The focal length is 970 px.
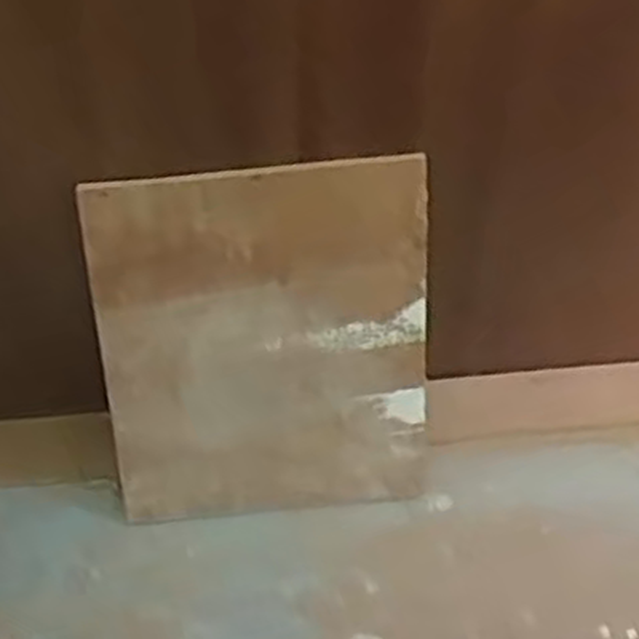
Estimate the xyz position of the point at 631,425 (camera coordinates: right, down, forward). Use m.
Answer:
(0.332, 0.113, 1.058)

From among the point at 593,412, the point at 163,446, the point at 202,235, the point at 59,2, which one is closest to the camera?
the point at 59,2

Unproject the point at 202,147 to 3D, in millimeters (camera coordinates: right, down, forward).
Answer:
(-96, -140, 790)

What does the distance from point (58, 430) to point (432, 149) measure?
1.618 ft

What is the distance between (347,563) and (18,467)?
363 mm

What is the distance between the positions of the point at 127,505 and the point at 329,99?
43.9cm

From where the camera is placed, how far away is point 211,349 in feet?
2.884

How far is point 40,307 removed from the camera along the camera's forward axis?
894 millimetres

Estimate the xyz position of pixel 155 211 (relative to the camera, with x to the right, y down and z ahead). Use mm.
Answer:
(-138, -91, 814)

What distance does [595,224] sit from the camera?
0.927 meters

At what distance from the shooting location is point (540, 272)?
3.133 ft

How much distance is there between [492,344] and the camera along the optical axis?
1.026 meters

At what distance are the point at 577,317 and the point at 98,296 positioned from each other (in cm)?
49.0

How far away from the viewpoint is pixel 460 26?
2.482 feet

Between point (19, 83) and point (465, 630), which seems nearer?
point (19, 83)

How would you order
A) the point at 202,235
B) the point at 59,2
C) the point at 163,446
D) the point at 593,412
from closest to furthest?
the point at 59,2, the point at 202,235, the point at 163,446, the point at 593,412

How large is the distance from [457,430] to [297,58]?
461 millimetres

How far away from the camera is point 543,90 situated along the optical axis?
0.817 metres

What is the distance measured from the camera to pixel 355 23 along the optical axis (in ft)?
2.403

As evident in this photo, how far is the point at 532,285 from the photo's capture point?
0.966 meters

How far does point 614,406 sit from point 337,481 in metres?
0.324

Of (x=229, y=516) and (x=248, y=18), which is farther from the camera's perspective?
(x=229, y=516)
